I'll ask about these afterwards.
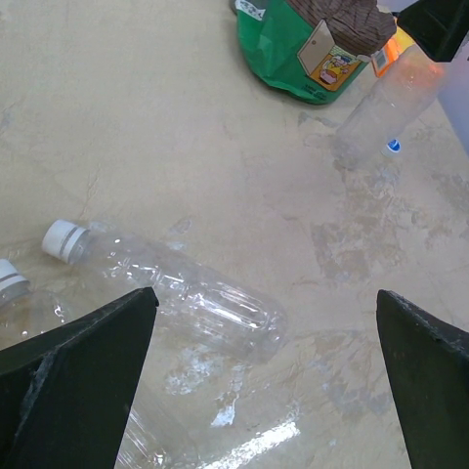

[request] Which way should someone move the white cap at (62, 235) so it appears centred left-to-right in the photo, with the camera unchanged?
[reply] Right
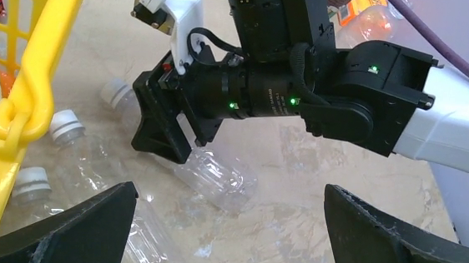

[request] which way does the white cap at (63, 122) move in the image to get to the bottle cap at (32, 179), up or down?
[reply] Down
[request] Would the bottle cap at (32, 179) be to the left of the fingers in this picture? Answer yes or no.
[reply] Yes
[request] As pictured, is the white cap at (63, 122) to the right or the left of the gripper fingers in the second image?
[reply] Left
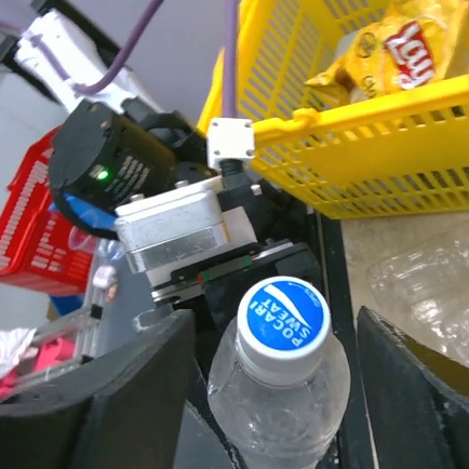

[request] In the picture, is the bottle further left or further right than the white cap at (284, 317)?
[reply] Right
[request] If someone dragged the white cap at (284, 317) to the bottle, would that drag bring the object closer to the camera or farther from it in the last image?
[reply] Farther
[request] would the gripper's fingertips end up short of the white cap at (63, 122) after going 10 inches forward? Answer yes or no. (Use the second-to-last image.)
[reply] No
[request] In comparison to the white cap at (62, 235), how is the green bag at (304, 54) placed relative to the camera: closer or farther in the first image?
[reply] Farther
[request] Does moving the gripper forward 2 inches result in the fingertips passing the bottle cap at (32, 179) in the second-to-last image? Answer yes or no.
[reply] No
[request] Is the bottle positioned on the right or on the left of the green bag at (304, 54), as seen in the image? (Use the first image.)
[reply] Left
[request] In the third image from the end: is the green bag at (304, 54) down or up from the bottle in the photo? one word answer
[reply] Up
